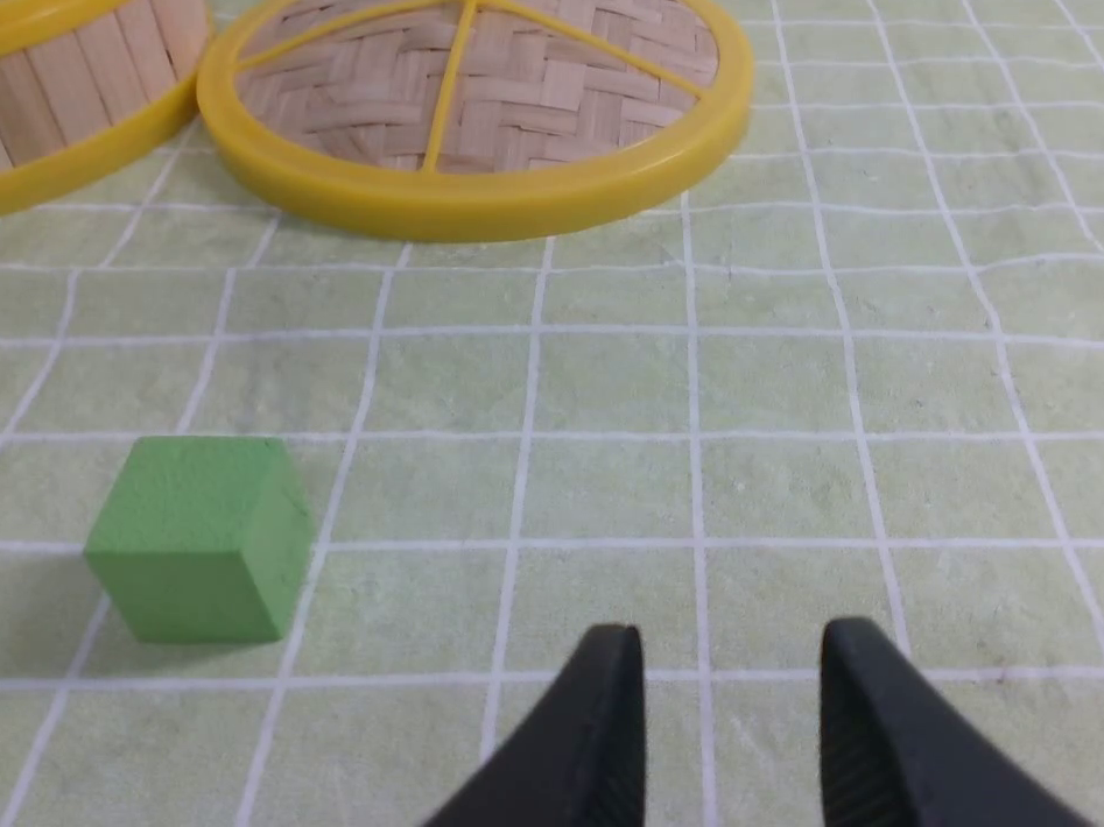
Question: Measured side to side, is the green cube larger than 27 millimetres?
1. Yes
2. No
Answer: 1.

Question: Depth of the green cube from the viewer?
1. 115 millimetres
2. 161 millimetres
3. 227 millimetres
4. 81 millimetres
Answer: 3.

